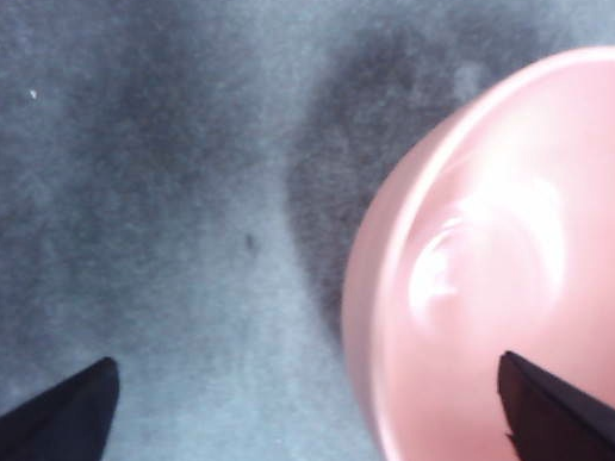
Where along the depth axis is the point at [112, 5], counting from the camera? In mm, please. 133
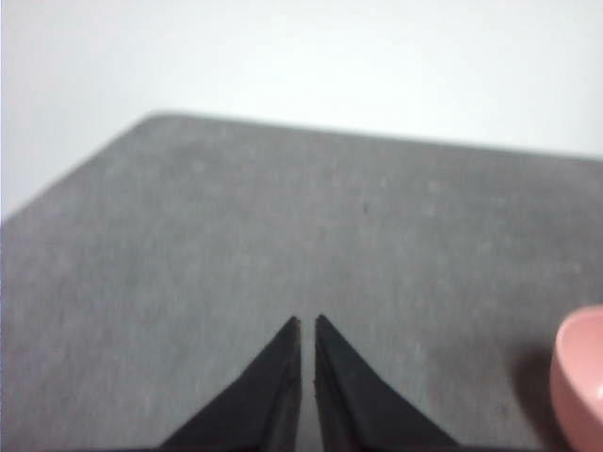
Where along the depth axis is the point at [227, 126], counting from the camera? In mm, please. 715
